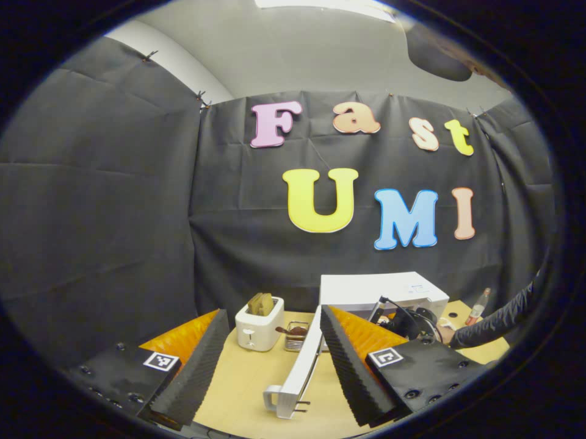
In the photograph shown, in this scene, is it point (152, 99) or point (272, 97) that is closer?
point (152, 99)

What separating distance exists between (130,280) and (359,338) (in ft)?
2.654

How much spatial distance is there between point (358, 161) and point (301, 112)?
1.485 feet

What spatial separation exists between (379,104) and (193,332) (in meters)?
1.324

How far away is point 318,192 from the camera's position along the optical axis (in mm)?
902

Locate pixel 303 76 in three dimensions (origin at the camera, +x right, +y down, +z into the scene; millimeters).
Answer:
(206, -2072, 1851)

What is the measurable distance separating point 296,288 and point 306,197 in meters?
0.477

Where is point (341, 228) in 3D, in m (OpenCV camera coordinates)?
(0.221, 0.048, 0.865)

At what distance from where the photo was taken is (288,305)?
85.7cm

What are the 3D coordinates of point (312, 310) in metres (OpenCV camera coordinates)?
(0.103, 0.499, 0.848)

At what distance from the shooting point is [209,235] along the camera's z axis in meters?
0.907

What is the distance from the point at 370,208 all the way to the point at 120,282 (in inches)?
44.00

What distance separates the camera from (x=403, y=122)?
863mm

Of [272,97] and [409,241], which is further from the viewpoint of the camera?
[272,97]

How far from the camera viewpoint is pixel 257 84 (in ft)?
6.846

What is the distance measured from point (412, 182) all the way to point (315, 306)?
2.772ft

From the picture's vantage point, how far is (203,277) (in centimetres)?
91.5

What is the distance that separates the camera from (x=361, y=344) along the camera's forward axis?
8.4 cm

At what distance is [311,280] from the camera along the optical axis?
856mm

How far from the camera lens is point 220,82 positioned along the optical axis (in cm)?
198.5
